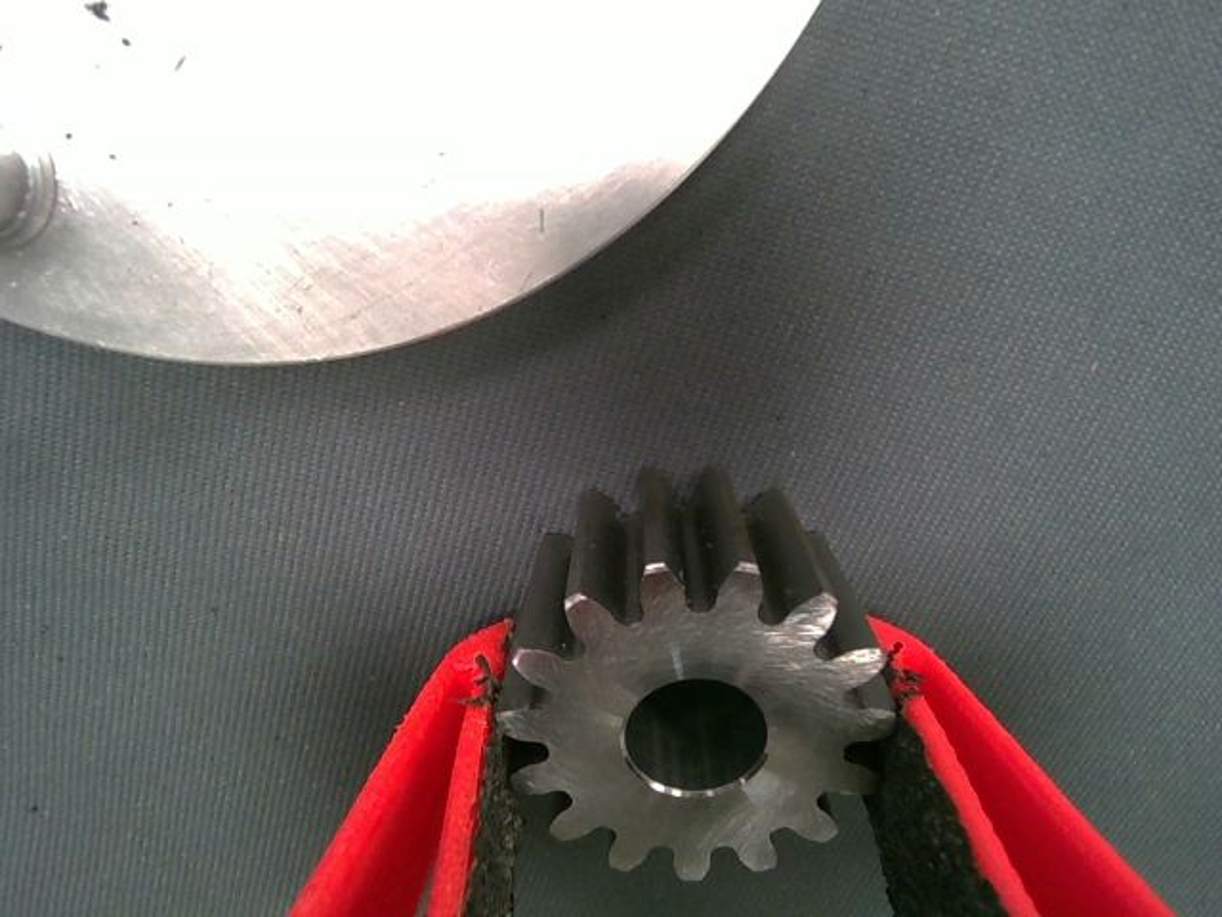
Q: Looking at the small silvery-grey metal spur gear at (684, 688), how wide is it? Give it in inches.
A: 1.5 in
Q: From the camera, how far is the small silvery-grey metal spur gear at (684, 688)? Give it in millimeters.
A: 82 mm
